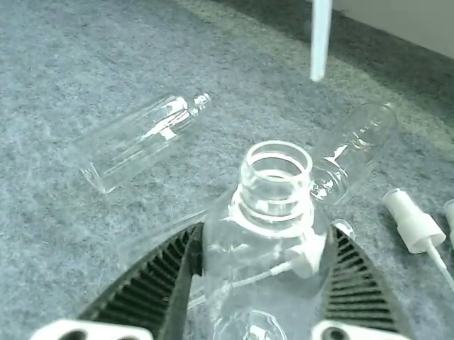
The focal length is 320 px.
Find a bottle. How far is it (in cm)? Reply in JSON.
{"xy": [120, 149], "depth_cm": 25.2}
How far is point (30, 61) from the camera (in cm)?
31.8
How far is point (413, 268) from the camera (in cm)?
20.2
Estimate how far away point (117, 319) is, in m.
0.083
